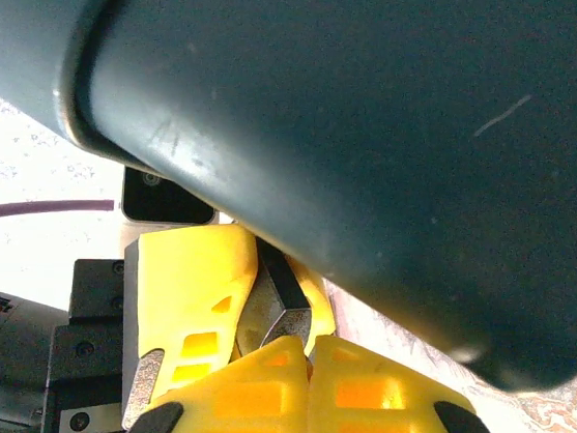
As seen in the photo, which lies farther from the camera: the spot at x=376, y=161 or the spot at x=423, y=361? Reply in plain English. The spot at x=423, y=361 is further.
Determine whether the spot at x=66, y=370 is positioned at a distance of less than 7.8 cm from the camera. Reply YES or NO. NO.
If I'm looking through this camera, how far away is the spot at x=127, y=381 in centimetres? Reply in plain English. 11.6 cm or so.
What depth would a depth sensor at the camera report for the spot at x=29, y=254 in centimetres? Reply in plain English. The camera is 69.8 cm from the spot at x=29, y=254.
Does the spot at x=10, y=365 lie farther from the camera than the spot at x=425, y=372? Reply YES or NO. NO.
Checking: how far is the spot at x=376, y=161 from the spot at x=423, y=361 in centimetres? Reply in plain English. About 26.1 cm.
